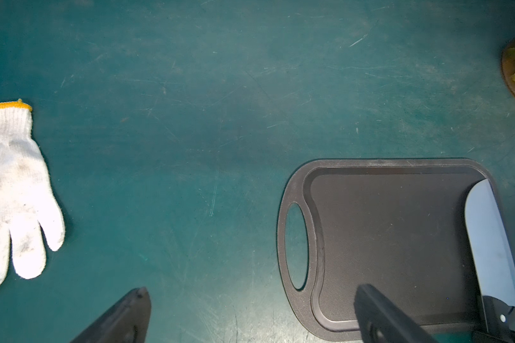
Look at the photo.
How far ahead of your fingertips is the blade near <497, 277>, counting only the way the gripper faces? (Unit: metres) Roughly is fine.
About 0.12 metres
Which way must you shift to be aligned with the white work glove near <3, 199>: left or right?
Left
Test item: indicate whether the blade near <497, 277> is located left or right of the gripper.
Right
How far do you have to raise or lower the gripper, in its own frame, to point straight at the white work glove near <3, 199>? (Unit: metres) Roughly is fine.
Down by 0.06 metres
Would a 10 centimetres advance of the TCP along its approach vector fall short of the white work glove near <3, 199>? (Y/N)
Y
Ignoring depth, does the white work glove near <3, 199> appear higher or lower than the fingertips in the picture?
Higher
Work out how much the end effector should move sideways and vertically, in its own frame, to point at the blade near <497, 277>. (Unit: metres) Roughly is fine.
Right by 0.31 metres, then down by 0.16 metres
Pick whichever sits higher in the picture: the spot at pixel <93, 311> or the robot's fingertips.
The robot's fingertips
